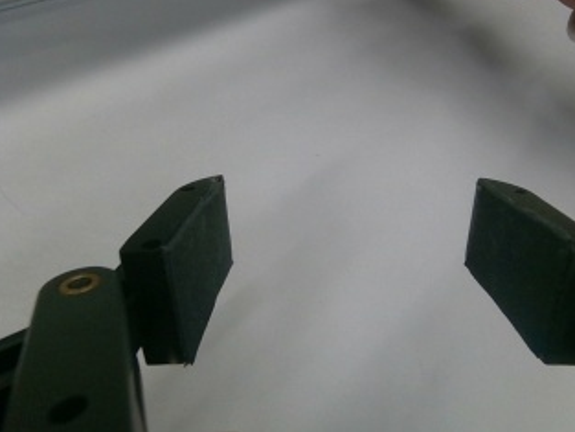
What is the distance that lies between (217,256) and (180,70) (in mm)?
120

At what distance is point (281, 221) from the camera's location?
0.166 meters

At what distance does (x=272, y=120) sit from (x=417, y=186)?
7.6 centimetres

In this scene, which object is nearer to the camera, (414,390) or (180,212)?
(180,212)

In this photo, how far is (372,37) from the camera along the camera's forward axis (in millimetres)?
228

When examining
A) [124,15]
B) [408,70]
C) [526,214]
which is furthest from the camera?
[408,70]

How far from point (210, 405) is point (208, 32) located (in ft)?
0.557

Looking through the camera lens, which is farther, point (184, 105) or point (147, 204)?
point (184, 105)

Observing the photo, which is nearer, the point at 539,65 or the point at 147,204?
the point at 147,204

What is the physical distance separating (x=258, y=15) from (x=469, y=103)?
12.9cm

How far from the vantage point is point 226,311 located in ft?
0.478

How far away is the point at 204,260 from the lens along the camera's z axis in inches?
3.70

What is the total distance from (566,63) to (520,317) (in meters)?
0.263

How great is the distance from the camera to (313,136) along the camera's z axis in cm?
18.8

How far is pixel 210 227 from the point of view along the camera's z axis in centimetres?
9.8

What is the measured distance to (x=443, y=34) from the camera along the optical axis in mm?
246

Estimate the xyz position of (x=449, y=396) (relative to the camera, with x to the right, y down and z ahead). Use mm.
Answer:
(62, 69, 147)

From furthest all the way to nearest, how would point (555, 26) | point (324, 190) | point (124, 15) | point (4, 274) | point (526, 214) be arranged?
1. point (555, 26)
2. point (124, 15)
3. point (324, 190)
4. point (4, 274)
5. point (526, 214)

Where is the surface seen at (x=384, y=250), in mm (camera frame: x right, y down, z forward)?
(42, 15, 169)

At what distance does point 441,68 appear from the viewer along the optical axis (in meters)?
0.230

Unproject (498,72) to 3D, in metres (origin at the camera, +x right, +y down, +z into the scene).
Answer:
(0.134, -0.091, 0.241)

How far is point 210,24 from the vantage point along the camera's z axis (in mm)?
206

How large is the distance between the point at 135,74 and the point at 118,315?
0.145 m
